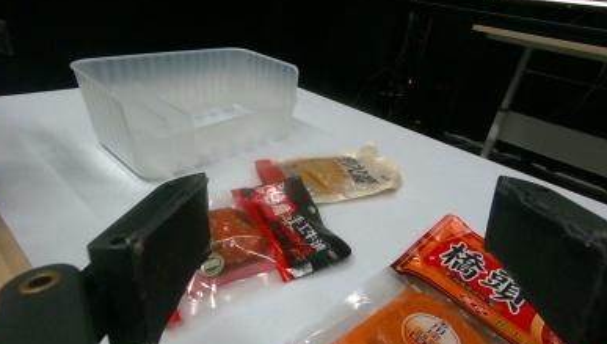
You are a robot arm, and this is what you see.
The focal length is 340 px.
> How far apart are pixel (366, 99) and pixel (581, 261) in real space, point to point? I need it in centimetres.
171.3 centimetres.
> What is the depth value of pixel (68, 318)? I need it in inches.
2.0 inches.
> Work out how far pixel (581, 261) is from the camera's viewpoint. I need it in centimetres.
6.3 centimetres.
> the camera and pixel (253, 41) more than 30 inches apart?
Yes.
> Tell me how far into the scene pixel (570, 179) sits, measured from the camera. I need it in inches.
69.8 inches.
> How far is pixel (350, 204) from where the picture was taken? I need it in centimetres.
35.3 centimetres.
